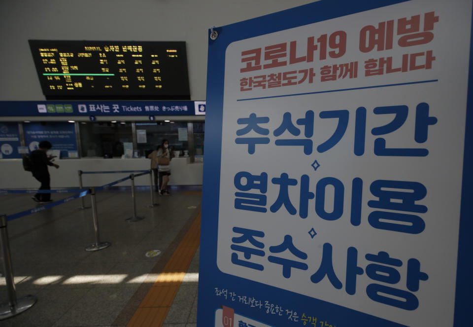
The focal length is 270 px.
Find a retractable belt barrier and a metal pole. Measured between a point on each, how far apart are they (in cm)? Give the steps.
Retractable belt barrier: pixel (46, 206), depth ≈ 360.9 cm
Metal pole: pixel (95, 226), depth ≈ 446.8 cm
Offset across the image ≈ 51.3 cm
Depth offset = 446.8 - 360.9 = 85.9 cm
Distance = √(offset across the image² + depth offset²) = √(51.3² + 85.9²) = 100.1 cm
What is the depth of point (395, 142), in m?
1.95
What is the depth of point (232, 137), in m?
2.21
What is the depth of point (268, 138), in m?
2.14
